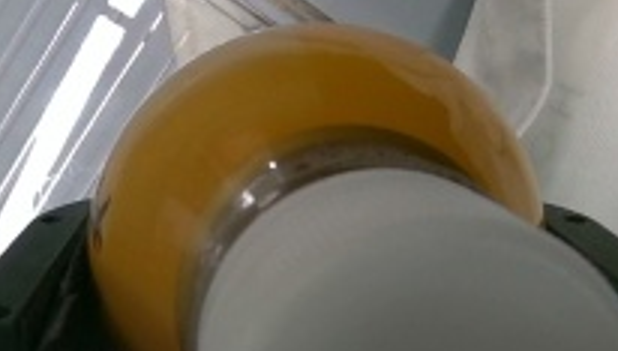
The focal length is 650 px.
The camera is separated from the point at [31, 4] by 0.192 meters.
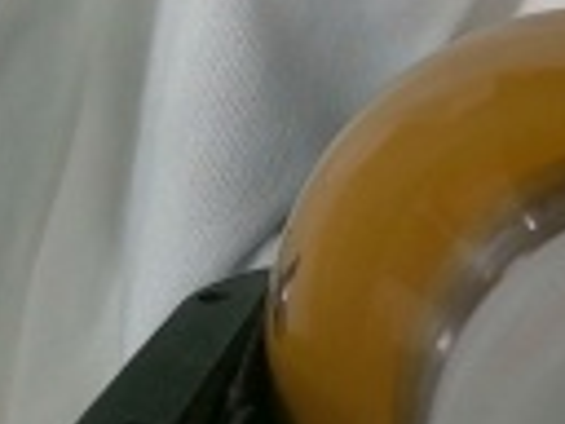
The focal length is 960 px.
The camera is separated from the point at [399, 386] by 0.075 meters.
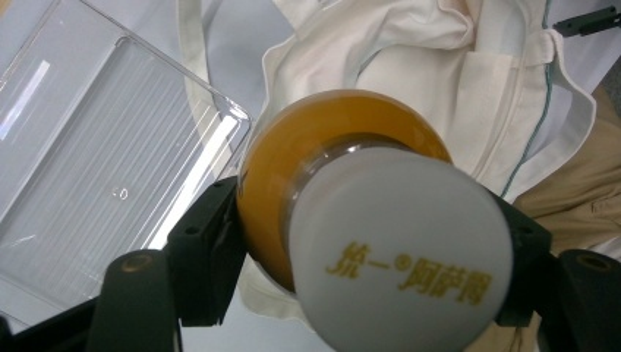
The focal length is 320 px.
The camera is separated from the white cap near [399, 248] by 0.052 meters.
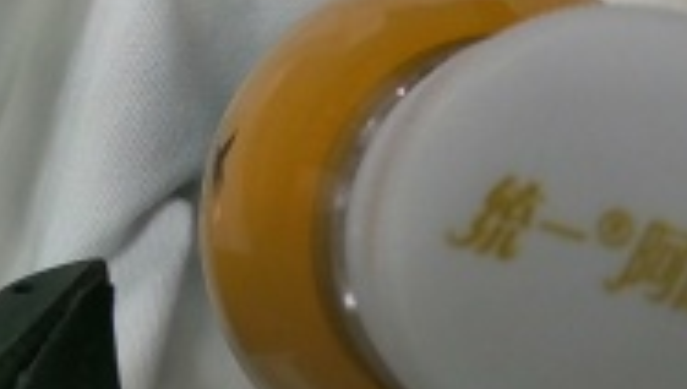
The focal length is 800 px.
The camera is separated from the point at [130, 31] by 0.138 meters.
